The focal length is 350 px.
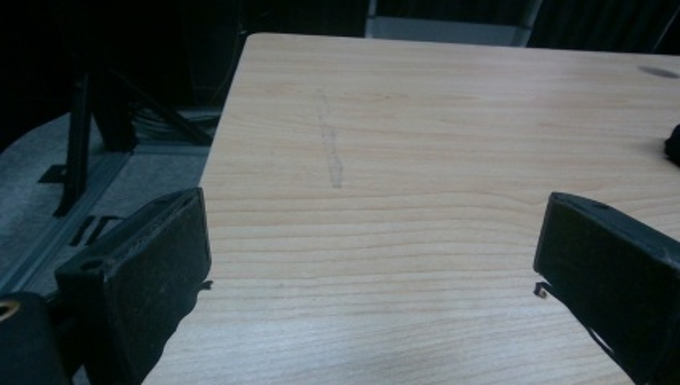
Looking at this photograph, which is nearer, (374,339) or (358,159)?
(374,339)

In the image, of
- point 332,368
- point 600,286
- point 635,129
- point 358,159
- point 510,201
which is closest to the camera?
point 600,286

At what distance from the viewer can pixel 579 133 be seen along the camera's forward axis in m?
0.299

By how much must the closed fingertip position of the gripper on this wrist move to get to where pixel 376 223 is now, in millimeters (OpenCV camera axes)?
(10, 9, 76)

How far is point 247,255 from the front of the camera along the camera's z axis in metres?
0.165

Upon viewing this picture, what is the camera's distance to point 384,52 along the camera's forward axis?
44.4cm

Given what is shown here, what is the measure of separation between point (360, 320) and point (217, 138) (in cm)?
16.7

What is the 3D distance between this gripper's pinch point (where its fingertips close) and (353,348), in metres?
0.057

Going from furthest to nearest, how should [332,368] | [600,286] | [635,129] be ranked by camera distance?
[635,129] → [332,368] → [600,286]

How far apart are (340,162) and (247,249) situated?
93 millimetres

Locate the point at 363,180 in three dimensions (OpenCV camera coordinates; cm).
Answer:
(1.5, -0.8, 22.1)

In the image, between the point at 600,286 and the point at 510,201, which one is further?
the point at 510,201

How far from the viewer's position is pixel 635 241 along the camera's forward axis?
0.065m

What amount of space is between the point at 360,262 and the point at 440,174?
0.098m

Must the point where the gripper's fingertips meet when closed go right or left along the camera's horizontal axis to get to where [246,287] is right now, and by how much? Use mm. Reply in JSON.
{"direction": "left", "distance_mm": 51}

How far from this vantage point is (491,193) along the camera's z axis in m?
0.220

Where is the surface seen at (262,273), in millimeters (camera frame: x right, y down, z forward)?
(-35, 37, 158)

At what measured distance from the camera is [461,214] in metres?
0.202

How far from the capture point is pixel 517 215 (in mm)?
205

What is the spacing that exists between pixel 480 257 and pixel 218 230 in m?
0.133

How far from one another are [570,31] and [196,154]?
159.8 centimetres

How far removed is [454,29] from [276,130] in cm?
139.0

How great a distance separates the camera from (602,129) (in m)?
0.311

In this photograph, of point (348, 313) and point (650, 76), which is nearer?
point (348, 313)

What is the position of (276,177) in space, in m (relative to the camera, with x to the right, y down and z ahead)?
(-0.039, -0.010, 0.216)

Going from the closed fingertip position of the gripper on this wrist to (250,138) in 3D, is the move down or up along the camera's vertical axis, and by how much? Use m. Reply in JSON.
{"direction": "up", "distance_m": 0.046}

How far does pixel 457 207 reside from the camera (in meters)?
0.206
